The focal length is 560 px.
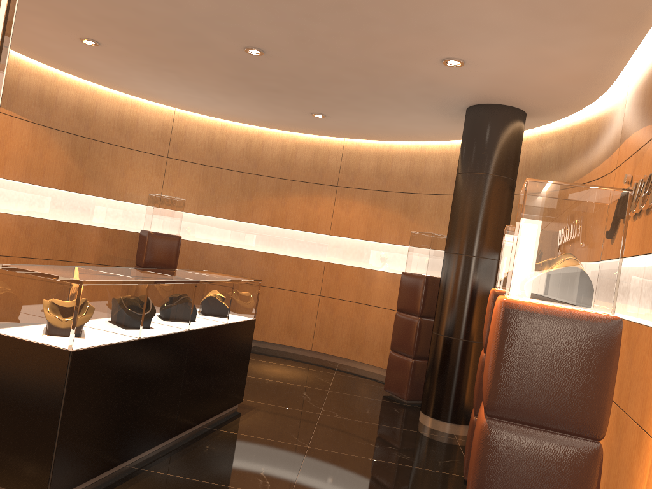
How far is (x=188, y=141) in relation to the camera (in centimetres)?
837

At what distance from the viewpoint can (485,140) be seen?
223 inches

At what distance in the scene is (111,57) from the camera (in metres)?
6.14

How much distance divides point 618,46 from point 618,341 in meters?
2.65

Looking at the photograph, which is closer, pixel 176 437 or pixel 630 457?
pixel 630 457

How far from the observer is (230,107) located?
7.61 metres

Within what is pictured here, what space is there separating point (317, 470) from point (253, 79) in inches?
159

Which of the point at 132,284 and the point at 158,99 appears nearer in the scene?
the point at 132,284

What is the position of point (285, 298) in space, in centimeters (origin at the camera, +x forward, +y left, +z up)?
(858, 61, -82)

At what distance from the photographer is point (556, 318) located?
2226mm

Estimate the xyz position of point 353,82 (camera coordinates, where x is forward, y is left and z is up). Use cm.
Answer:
(567, -28, 163)

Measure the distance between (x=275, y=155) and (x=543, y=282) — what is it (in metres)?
6.75

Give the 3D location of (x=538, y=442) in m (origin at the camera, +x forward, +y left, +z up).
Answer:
(2.22, -0.84, -0.78)

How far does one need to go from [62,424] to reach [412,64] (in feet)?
12.6

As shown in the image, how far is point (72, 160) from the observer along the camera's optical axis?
24.3 ft

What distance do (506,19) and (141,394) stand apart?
3.47 meters

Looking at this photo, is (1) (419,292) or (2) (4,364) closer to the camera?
(2) (4,364)

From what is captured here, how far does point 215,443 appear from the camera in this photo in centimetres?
432

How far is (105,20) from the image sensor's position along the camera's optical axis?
5.03 metres

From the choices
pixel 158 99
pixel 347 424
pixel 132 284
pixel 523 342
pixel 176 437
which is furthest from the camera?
pixel 158 99

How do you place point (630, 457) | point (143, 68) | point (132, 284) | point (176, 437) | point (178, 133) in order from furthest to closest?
point (178, 133)
point (143, 68)
point (176, 437)
point (132, 284)
point (630, 457)

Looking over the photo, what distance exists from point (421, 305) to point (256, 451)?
2896mm

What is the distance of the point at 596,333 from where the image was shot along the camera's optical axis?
7.16 feet
